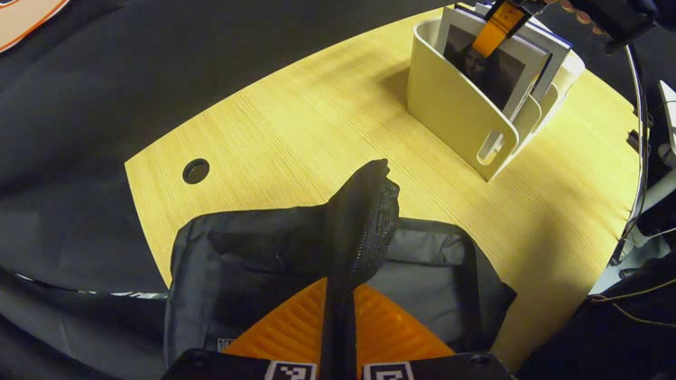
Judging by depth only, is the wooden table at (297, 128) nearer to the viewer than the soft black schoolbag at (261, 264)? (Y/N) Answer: N
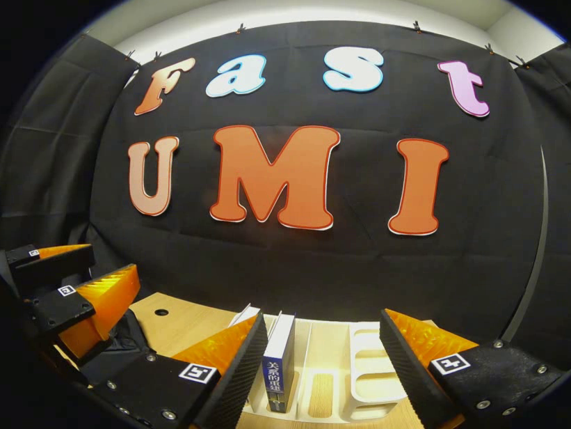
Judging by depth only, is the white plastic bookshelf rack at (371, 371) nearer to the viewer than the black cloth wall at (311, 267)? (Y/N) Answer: Y
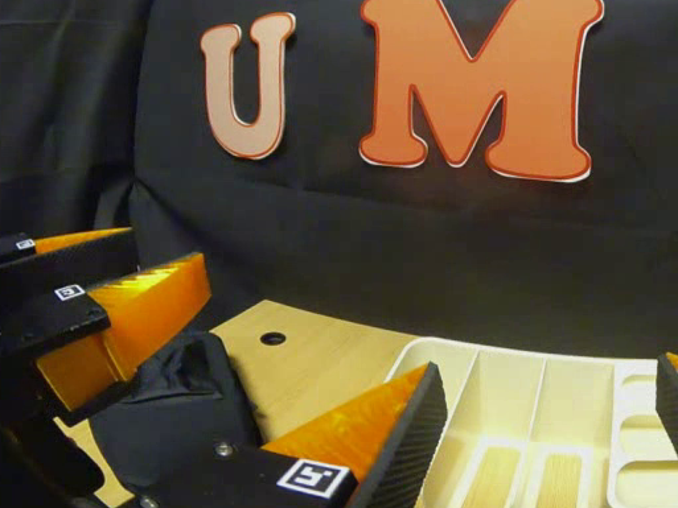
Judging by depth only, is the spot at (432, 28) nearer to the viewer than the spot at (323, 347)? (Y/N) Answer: Y
